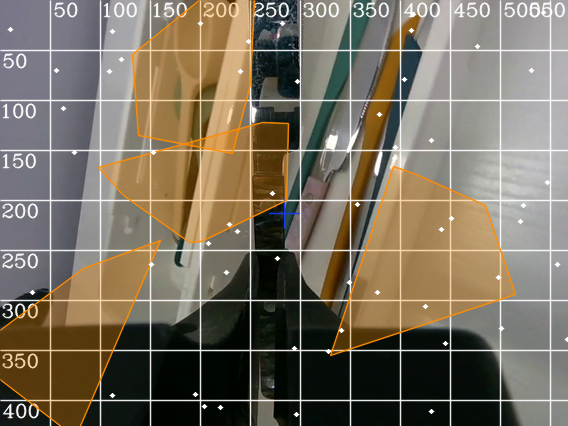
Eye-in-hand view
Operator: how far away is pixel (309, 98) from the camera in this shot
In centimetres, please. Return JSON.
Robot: {"answer_cm": 20.7}
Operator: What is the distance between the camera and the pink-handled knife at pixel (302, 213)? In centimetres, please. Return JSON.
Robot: {"answer_cm": 20.5}
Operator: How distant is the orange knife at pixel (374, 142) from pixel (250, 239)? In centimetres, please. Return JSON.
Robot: {"answer_cm": 9.1}
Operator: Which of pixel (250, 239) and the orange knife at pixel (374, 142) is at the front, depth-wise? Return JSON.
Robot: {"answer": "orange knife at pixel (374, 142)"}
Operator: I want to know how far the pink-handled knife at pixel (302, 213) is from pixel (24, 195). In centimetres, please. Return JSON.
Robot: {"answer_cm": 35.8}
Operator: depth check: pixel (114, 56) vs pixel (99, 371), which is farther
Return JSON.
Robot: {"answer": "pixel (114, 56)"}
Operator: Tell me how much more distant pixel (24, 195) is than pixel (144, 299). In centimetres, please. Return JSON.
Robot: {"answer_cm": 11.9}
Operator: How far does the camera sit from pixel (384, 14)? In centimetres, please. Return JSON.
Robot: {"answer_cm": 17.7}
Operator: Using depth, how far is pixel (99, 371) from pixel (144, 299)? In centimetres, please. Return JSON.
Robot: {"answer_cm": 26.3}
